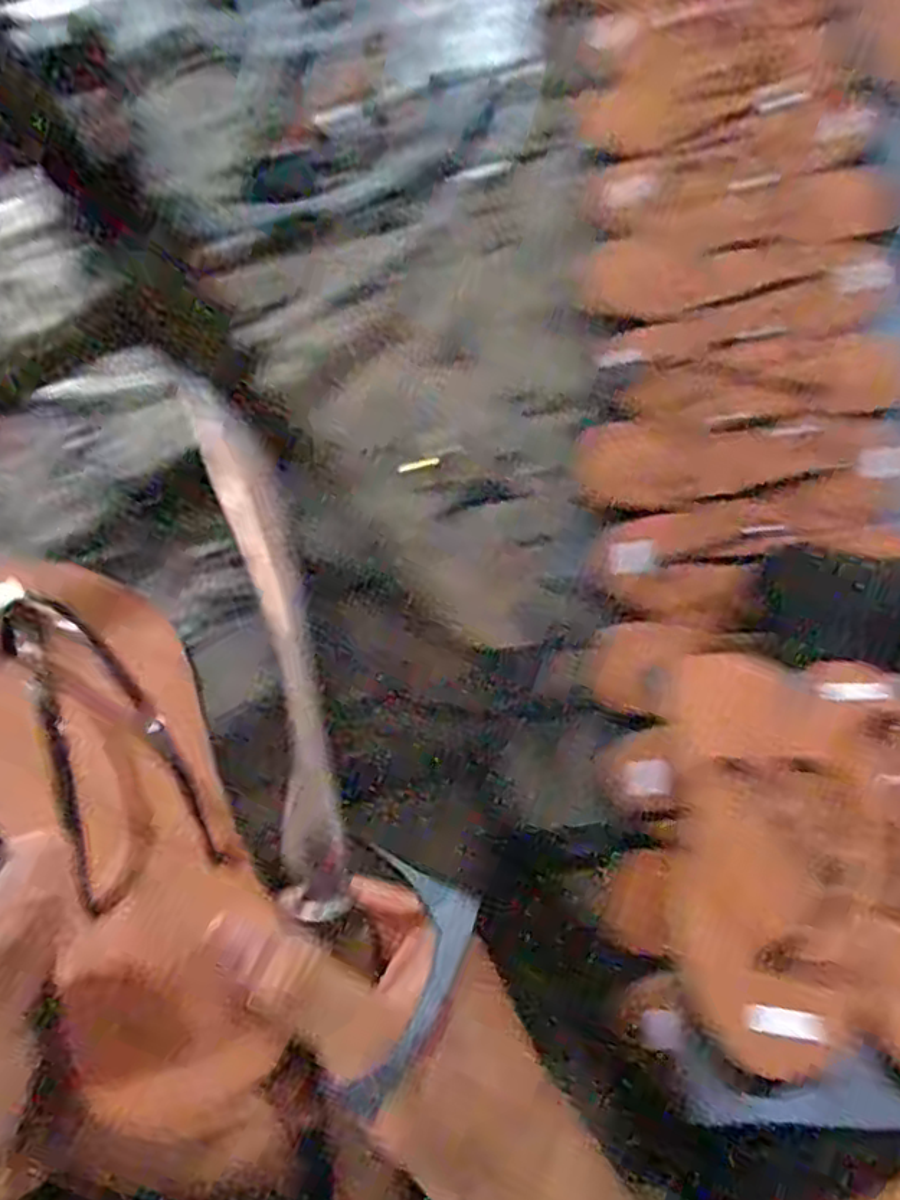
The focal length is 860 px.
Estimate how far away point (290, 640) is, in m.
0.28
